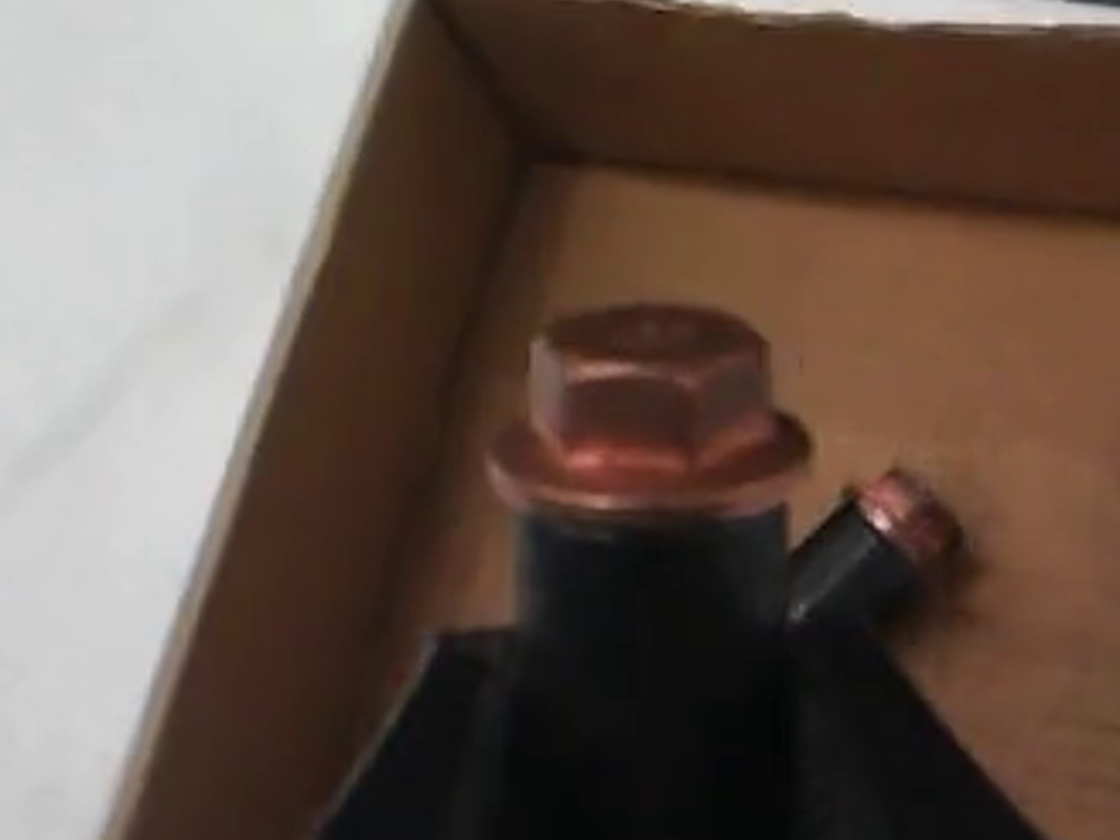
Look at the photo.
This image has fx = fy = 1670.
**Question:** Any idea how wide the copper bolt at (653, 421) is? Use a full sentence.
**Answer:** The span of the copper bolt at (653, 421) from edge to edge is 16 mm.

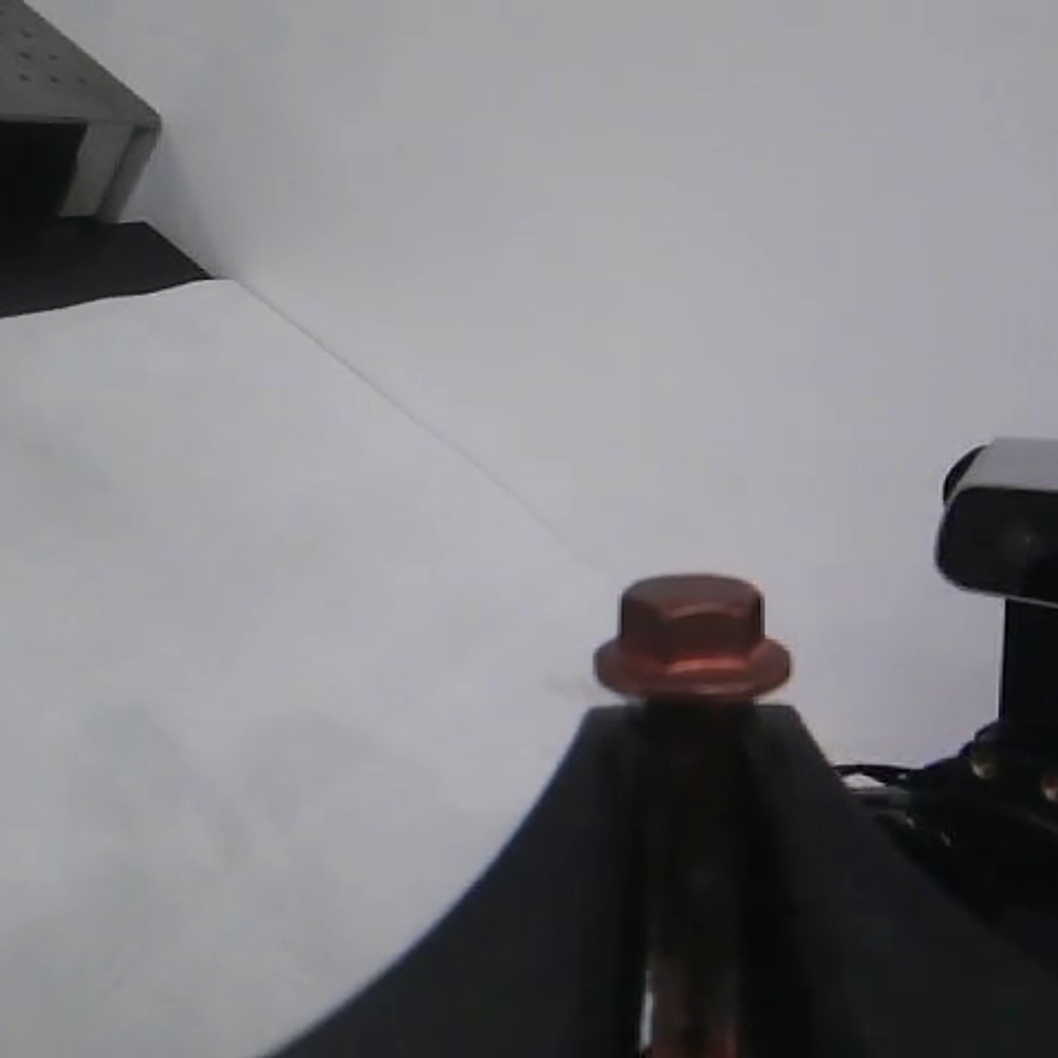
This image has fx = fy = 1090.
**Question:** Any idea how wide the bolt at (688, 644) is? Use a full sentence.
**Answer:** The span of the bolt at (688, 644) from edge to edge is 17 mm.

